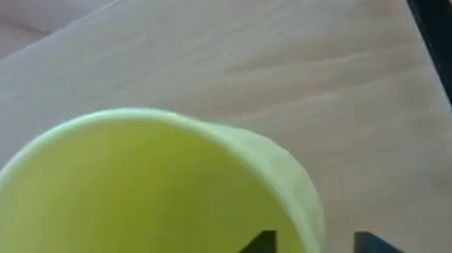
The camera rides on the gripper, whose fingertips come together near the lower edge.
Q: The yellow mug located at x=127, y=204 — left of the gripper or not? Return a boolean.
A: true
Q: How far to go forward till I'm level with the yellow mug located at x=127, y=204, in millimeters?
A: 15mm in the pointing direction.
